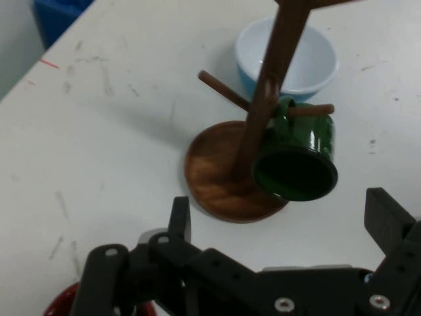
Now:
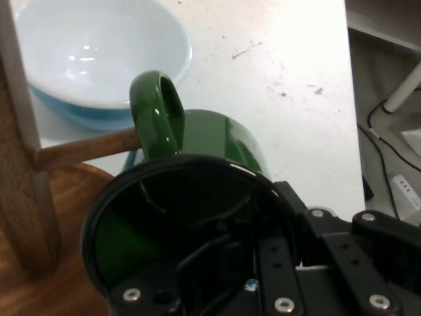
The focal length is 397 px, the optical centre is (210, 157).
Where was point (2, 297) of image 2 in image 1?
[223, 182]
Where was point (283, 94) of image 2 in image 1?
[396, 99]
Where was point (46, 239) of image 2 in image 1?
[256, 152]
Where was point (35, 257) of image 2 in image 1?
[245, 162]
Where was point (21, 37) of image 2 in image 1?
[241, 49]
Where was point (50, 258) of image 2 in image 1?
[251, 165]
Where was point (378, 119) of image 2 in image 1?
out of view
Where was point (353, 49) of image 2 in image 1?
out of view
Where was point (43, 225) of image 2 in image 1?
[260, 143]
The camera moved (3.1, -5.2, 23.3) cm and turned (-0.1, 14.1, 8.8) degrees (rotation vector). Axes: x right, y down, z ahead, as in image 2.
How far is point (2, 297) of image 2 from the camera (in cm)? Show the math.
In image 1: (223, 182)
Lens distortion: small
With the camera's turn undone = (223, 182) rotated by (0.1, -14.1, -8.8) degrees = (128, 187)
Shift in x = 128 - 2 = 126 px
Pixels from centre = 128 - 210 = -82 px
Depth = (focal length · move right - pixels from centre · move ahead) / shift = (397 · 3.1 - (-82) · 23.3) / 126 = (1230.7 - (-1910.6)) / 126 = 3141.3 / 126 = 24.9 cm
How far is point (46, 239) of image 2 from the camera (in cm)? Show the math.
In image 1: (256, 152)
Lens distortion: small
With the camera's turn undone = (256, 152) rotated by (0.1, -14.1, -8.8) degrees = (157, 152)
Shift in x = 157 - 46 = 111 px
Pixels from centre = 157 - 210 = -53 px
Depth = (focal length · move right - pixels from centre · move ahead) / shift = (397 · 3.1 - (-53) · 23.3) / 111 = (1230.7 - (-1234.9)) / 111 = 2465.6 / 111 = 22.2 cm
